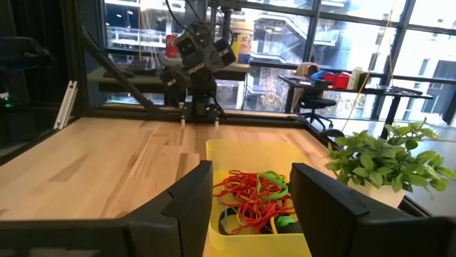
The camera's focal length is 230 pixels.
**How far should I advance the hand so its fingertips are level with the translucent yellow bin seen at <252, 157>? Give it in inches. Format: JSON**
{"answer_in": 13.2}

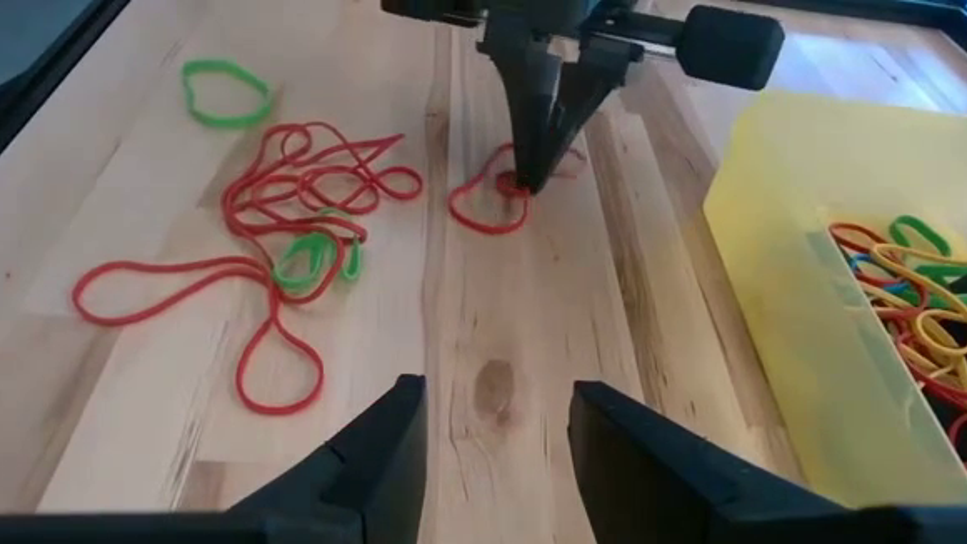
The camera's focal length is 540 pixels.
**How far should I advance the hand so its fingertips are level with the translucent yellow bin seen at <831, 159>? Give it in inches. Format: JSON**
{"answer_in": 8.6}

